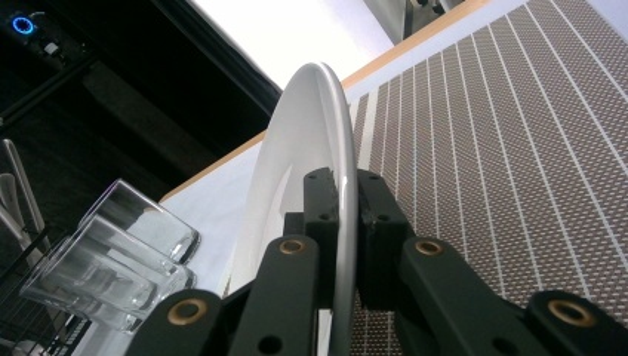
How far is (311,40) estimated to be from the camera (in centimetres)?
172.7

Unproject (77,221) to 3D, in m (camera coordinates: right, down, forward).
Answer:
(-0.865, 0.165, 1.176)

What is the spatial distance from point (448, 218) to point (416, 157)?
0.057 meters

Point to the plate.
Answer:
(296, 149)

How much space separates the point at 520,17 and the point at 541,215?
0.560 ft

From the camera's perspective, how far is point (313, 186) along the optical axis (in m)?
0.100

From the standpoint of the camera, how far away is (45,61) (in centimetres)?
125.6

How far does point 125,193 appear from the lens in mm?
328

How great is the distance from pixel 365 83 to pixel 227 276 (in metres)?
0.234

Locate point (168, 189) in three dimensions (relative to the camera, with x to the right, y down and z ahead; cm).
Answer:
(-68.0, 5.7, 150.8)

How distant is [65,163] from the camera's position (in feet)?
3.927

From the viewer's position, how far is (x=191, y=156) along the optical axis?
64.06 inches

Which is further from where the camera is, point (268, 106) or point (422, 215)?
point (268, 106)

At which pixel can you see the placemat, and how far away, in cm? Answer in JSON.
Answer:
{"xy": [502, 149], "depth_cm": 17.1}

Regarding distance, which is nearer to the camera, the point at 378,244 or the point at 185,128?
the point at 378,244

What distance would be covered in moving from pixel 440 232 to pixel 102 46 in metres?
1.590

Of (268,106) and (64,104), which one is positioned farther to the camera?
(268,106)

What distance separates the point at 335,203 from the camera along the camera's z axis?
0.089 metres

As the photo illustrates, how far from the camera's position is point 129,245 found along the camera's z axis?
0.915 ft
